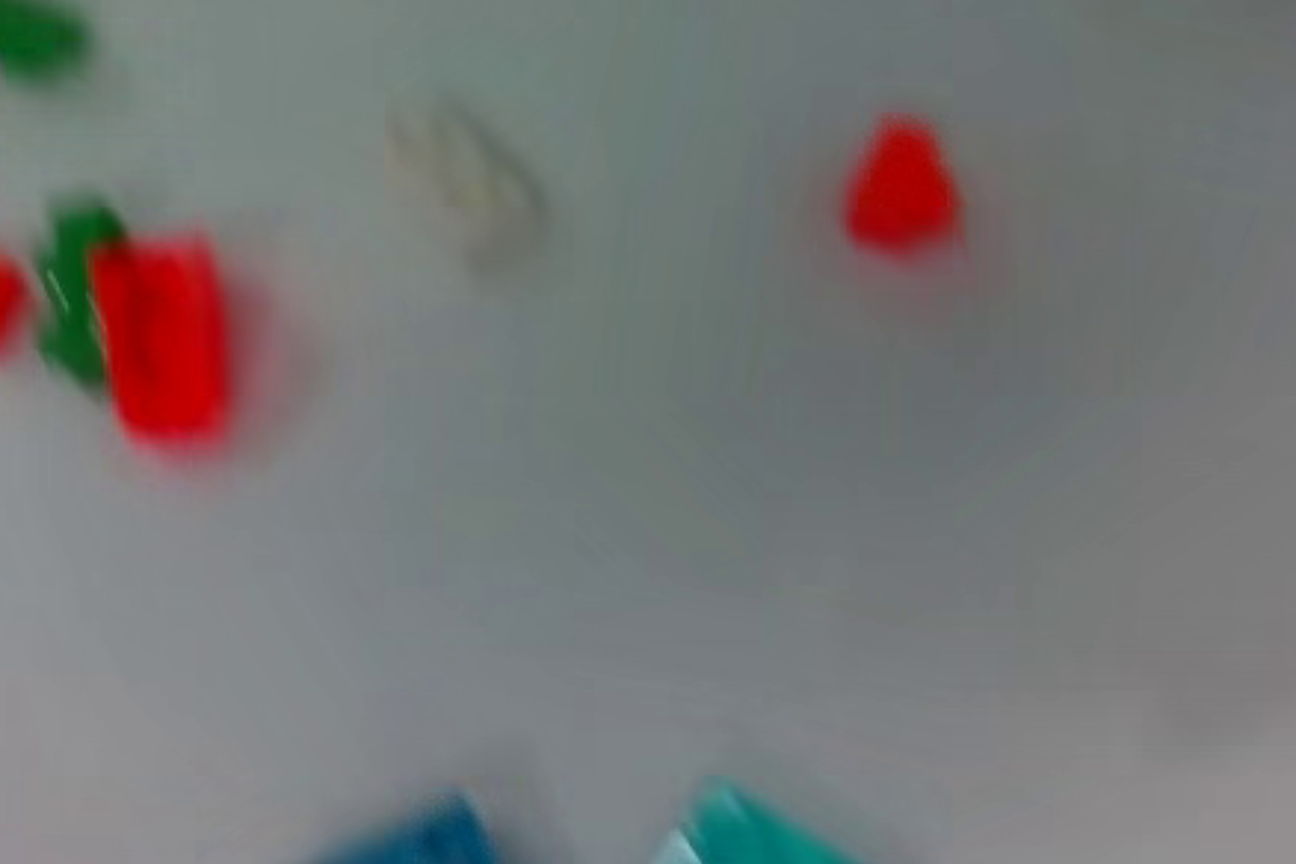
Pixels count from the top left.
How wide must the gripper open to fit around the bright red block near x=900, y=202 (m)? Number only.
0.016
